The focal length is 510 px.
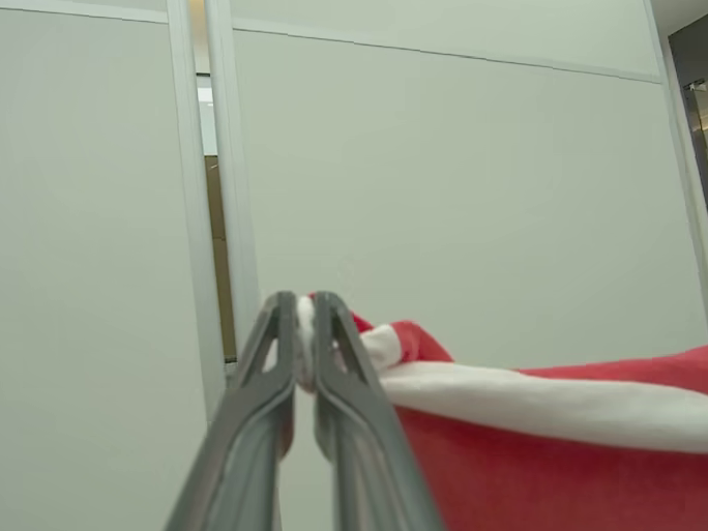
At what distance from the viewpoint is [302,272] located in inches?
28.51

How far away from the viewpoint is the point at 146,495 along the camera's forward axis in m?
0.576

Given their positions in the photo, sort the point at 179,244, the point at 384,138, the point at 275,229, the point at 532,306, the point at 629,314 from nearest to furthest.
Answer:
the point at 179,244, the point at 275,229, the point at 384,138, the point at 532,306, the point at 629,314

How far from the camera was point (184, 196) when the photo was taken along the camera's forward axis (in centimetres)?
66.6

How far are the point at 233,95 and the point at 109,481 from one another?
1.786ft

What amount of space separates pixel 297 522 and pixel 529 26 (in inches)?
37.83

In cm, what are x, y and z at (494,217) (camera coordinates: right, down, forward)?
(23.6, -8.1, 89.9)

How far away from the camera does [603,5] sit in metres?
1.122

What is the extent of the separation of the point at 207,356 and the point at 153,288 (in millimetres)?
113

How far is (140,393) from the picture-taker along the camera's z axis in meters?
0.594

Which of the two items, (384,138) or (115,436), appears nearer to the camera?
(115,436)

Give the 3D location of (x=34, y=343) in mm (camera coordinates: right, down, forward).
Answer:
(-377, 92, 551)

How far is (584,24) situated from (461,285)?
2.099 ft

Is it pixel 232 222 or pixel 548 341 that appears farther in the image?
pixel 548 341

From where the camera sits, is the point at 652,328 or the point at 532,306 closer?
the point at 532,306

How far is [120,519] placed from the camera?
558 mm

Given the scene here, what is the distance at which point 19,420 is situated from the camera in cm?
53.0

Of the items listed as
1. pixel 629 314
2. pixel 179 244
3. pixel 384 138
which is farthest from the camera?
pixel 629 314

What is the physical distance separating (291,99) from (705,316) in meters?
0.934

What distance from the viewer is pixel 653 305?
1037mm

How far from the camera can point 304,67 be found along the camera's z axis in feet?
2.576

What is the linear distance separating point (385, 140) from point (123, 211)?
42.3 centimetres

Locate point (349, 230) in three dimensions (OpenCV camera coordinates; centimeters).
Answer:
(-0.7, -5.3, 77.1)
